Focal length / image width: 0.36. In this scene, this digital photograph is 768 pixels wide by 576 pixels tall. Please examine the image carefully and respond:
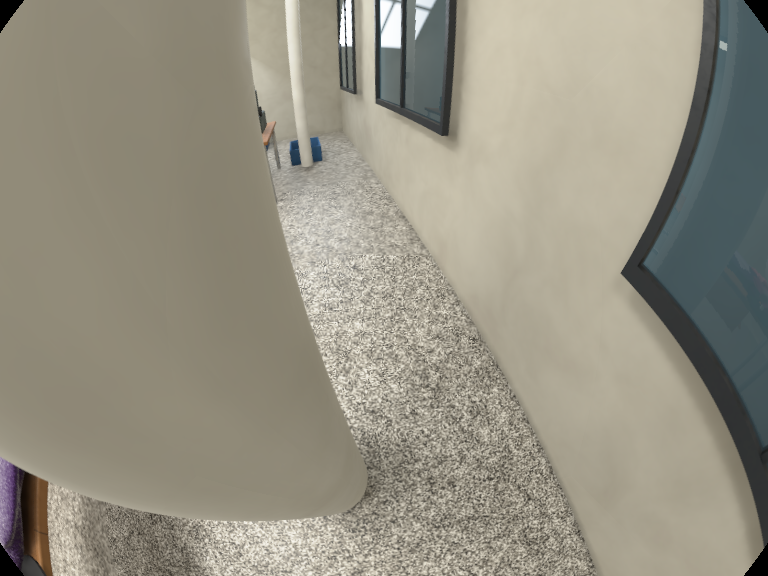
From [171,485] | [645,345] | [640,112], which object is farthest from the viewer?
[645,345]

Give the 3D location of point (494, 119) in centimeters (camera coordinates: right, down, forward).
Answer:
(47.7, -72.8, 98.2)

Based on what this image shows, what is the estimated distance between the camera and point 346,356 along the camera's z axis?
4.790ft

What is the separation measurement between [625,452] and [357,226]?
2341 mm

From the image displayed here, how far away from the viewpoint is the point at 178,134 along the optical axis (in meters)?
0.07

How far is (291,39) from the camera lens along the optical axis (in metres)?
2.16

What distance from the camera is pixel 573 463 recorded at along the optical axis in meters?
0.83

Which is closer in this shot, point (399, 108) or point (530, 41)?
point (530, 41)

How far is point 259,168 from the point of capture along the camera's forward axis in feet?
0.48

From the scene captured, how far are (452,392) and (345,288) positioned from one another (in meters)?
0.95

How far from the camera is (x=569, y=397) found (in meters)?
0.88

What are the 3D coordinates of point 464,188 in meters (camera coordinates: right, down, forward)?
(0.434, -0.537, 1.391)

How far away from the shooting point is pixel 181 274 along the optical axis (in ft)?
0.29

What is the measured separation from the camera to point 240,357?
0.446 feet

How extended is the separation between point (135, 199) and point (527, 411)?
1510 mm

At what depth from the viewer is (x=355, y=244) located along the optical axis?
7.106 feet

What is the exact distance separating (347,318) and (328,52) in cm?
505.4

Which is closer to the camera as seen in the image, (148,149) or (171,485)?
(148,149)

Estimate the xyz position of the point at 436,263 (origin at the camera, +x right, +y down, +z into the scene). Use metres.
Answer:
(0.384, -0.179, 2.001)

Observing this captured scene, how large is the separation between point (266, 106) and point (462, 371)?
5.46m

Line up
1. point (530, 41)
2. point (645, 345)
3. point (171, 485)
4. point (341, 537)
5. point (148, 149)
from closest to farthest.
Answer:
point (148, 149), point (171, 485), point (645, 345), point (530, 41), point (341, 537)

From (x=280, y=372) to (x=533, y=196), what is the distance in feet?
3.46

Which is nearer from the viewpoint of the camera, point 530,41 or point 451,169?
point 530,41
